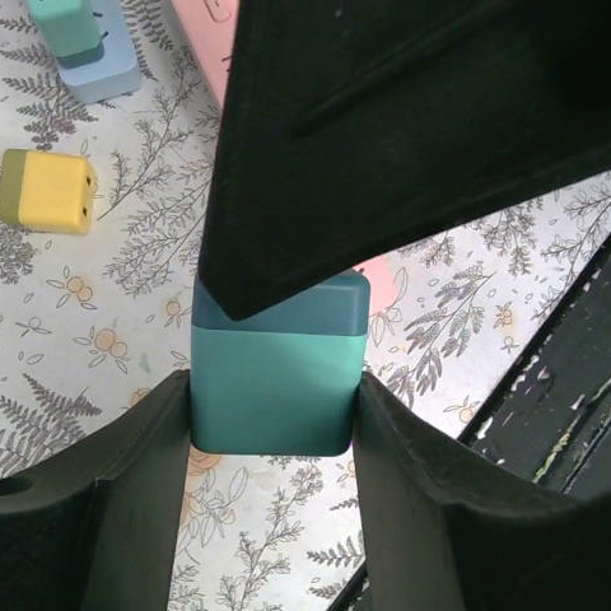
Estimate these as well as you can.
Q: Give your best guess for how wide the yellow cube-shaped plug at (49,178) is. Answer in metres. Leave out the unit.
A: 0.047
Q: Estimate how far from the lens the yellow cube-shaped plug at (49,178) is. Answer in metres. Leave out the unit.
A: 0.296
